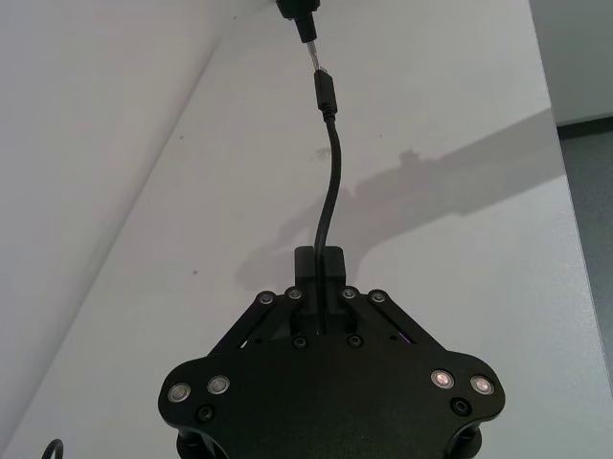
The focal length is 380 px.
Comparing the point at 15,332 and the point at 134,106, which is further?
the point at 134,106

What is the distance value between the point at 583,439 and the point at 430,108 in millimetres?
330

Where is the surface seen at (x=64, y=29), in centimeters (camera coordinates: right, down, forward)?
(-34.9, -29.4, 54.1)

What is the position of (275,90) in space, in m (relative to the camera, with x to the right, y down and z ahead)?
(-0.048, -0.223, 0.595)

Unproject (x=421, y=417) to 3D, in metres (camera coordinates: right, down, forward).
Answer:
(0.031, 0.050, 0.100)

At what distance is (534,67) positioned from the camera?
39.2 cm

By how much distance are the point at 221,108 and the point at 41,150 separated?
0.270 m

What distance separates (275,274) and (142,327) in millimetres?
161

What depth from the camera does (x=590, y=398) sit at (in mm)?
215

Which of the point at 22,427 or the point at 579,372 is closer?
the point at 579,372

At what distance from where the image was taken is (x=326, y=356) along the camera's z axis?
0.390 ft

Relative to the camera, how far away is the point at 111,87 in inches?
23.90

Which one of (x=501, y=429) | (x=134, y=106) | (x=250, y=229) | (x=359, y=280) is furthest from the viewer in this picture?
(x=134, y=106)

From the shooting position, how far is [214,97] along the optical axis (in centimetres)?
67.2

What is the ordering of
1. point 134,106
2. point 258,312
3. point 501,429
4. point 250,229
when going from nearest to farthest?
1. point 258,312
2. point 501,429
3. point 250,229
4. point 134,106

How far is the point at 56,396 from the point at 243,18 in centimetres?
82.5

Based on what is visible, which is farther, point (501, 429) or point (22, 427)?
point (22, 427)

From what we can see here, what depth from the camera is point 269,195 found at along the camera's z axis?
44.4cm

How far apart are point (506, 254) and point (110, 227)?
53.2 cm

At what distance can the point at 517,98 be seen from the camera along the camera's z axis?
1.232 ft

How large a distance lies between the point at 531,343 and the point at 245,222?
0.983 ft

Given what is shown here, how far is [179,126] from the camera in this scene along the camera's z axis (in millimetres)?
666

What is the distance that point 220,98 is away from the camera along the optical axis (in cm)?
65.9
